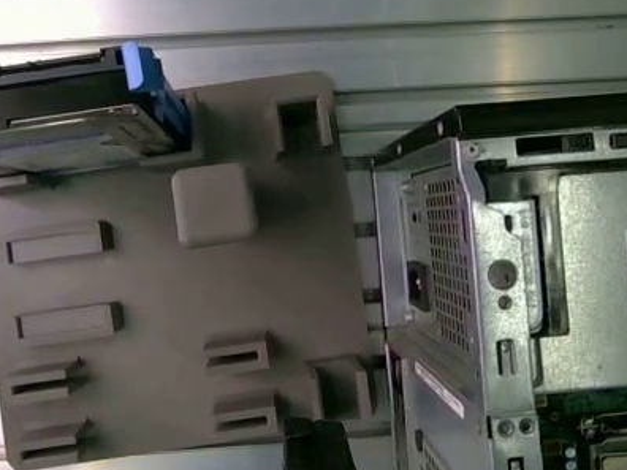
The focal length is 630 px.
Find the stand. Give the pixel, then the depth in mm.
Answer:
(168,304), 362 mm

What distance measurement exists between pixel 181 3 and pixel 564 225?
10.15 inches

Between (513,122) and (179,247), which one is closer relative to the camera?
(513,122)

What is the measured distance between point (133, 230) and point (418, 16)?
21.3 centimetres

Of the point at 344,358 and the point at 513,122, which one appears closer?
the point at 513,122

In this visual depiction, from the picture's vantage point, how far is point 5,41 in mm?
357

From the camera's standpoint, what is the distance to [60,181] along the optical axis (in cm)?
35.4

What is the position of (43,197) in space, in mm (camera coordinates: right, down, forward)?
(-157, -22, 353)

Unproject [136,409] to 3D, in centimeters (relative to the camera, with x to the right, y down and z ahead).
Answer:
(-10.3, 10.1, 36.3)

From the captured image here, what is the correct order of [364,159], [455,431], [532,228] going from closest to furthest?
[532,228] → [455,431] → [364,159]

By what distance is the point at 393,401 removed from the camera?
0.37m

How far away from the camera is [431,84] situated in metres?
0.38

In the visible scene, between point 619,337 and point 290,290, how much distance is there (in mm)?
187

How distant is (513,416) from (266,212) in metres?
0.20

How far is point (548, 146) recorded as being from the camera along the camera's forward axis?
0.699 ft

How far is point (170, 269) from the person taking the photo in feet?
1.19

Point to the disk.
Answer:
[41,121]

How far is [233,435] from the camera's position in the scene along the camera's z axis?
347mm

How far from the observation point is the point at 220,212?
0.23m
